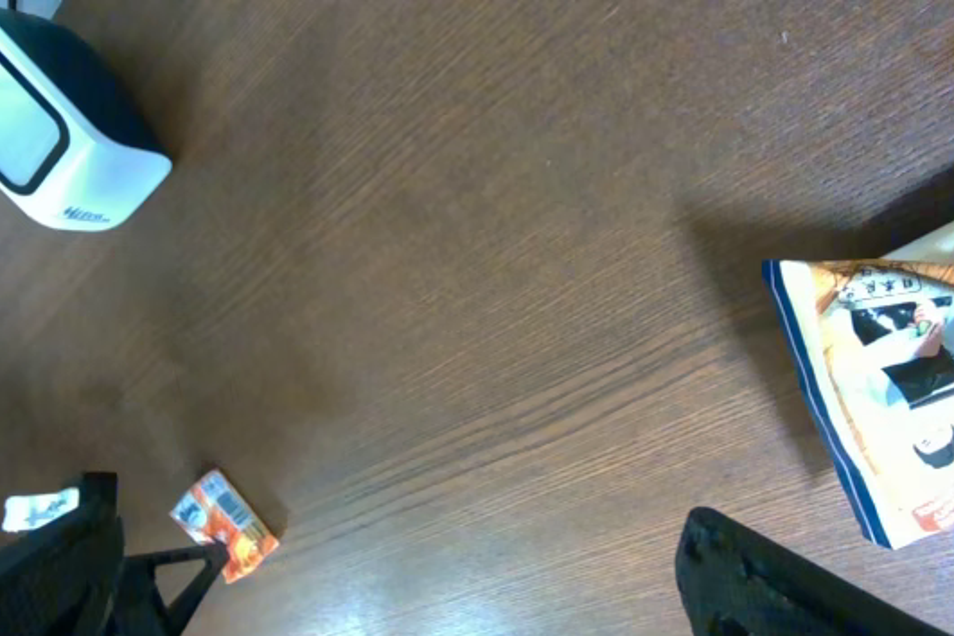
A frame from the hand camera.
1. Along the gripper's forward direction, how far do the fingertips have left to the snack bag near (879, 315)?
Something like 12.4 cm.
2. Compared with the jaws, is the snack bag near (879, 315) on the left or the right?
right
